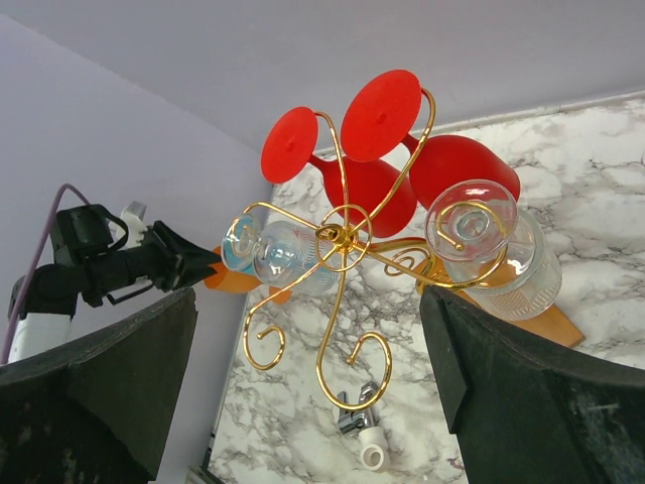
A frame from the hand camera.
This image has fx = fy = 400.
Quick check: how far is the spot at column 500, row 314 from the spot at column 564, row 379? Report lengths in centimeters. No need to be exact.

The distance is about 24 centimeters.

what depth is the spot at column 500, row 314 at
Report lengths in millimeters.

Maybe 285 millimeters.

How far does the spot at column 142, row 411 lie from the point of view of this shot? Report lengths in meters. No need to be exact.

It's roughly 0.11 meters from the lens.

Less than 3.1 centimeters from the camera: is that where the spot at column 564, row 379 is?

No

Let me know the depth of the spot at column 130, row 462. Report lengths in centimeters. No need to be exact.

Its depth is about 10 centimeters.

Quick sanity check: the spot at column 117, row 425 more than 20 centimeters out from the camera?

No

